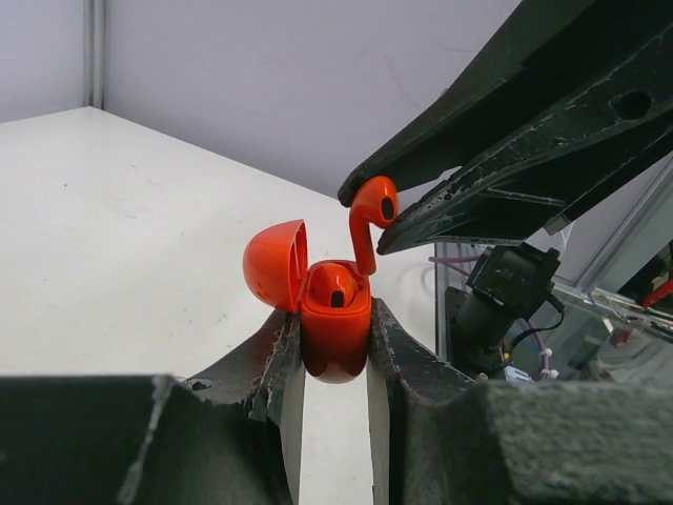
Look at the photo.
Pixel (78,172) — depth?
Maybe 57.2 centimetres.
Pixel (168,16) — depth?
Maybe 71.8 centimetres.
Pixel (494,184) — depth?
Maybe 12.9 centimetres.
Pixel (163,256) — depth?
Maybe 47.9 centimetres.
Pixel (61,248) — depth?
Maybe 43.5 centimetres.
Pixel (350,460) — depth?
Maybe 33.7 centimetres.
